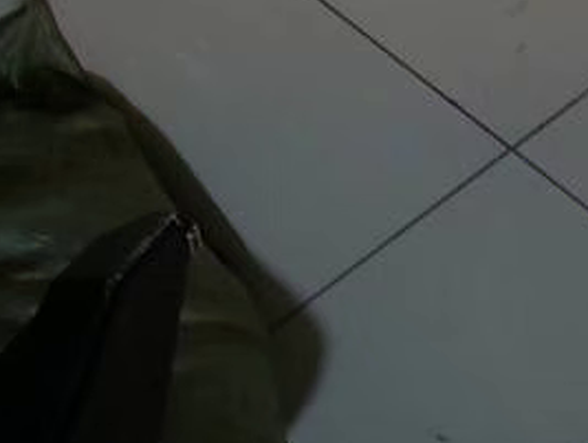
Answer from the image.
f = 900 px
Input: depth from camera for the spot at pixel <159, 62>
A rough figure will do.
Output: Approximately 695 millimeters
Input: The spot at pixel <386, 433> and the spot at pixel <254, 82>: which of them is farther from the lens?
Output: The spot at pixel <386, 433>
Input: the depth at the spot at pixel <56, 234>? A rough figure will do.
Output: Approximately 669 millimeters
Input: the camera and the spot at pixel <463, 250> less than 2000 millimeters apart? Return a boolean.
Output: True
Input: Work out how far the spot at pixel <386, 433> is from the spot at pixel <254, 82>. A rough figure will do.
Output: Approximately 483 millimeters
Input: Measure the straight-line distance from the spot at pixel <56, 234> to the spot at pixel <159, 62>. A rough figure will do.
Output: Approximately 151 millimeters
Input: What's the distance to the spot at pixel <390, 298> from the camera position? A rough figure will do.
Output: Approximately 853 millimeters
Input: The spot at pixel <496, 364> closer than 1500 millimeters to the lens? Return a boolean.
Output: True
